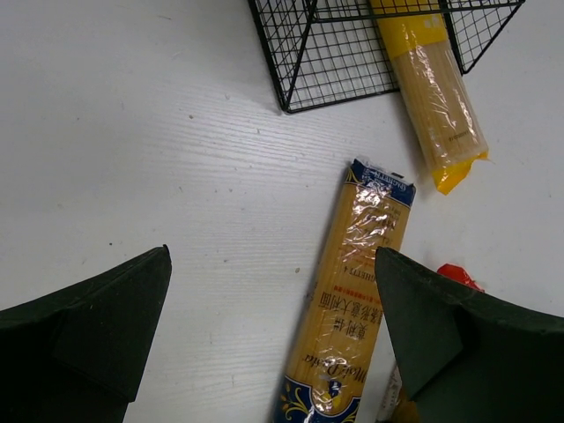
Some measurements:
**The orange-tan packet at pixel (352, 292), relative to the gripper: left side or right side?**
Right, I think.

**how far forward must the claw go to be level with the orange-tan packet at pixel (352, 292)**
Roughly 0.068 m.

